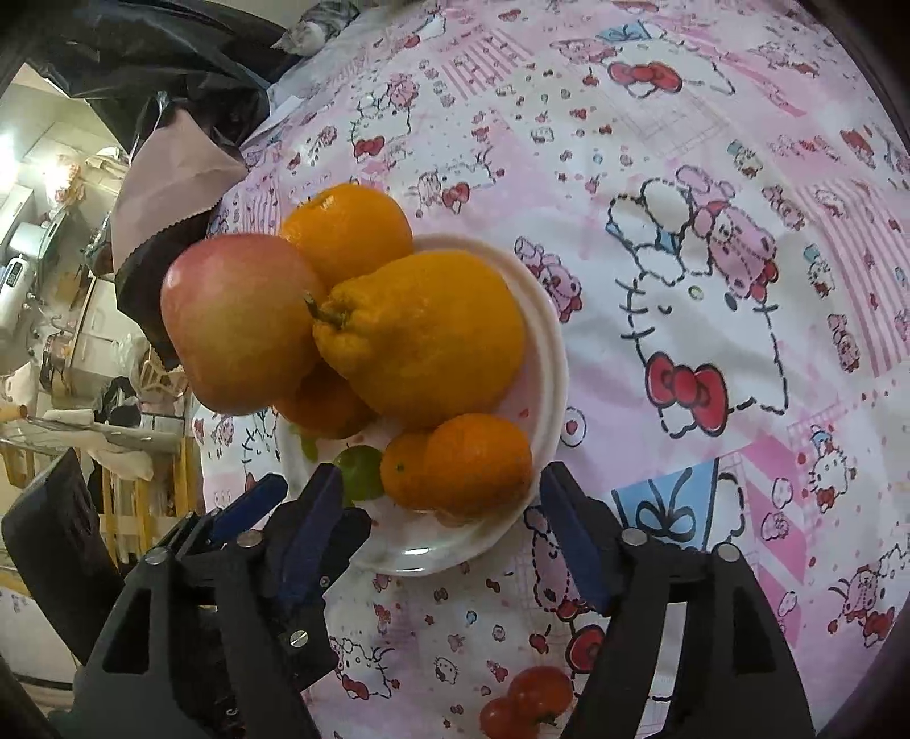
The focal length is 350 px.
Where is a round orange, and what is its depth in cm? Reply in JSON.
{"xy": [478, 468], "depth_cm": 12.4}
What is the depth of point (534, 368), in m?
0.159
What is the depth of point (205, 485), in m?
0.343
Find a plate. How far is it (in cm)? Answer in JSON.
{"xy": [409, 542], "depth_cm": 17.2}
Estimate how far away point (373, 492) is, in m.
0.196
